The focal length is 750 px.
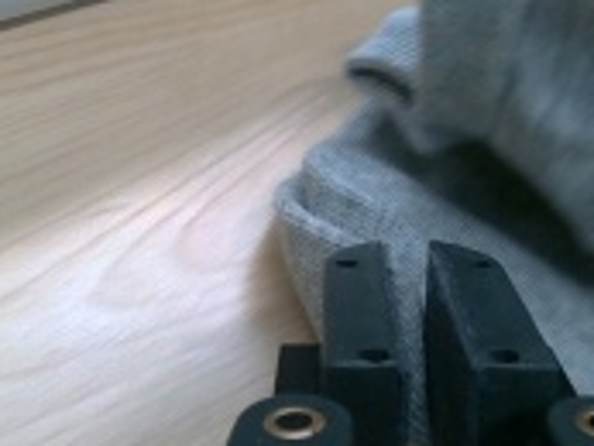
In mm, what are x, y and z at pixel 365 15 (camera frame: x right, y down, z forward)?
(17, -49, 180)

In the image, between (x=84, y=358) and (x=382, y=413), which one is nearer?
(x=382, y=413)

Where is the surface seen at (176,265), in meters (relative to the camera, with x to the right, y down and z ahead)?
(-0.020, 0.007, 0.126)

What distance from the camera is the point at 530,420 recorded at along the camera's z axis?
0.217 ft

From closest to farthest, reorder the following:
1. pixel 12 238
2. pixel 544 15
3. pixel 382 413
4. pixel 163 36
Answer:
pixel 382 413
pixel 544 15
pixel 12 238
pixel 163 36

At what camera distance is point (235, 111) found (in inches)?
5.93

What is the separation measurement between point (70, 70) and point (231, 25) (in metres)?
0.038

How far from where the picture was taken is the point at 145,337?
117 millimetres

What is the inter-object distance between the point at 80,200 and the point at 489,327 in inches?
3.15

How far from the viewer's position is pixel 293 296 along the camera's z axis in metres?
0.128

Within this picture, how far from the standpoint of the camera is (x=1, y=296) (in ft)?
0.378

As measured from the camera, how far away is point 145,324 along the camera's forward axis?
118 millimetres

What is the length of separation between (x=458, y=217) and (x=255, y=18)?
83 mm

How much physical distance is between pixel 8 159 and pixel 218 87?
0.144 ft

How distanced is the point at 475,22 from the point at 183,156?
0.205 ft

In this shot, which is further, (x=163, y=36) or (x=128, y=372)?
(x=163, y=36)

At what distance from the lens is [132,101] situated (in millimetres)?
145

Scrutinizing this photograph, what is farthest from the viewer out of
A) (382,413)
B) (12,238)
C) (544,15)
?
(12,238)

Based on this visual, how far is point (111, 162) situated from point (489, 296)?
0.262ft

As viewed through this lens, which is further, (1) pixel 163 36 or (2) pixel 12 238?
(1) pixel 163 36

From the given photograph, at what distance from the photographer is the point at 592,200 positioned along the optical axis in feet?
0.342

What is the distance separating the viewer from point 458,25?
0.100m

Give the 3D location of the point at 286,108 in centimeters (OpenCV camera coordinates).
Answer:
(-0.2, -2.3, 15.5)
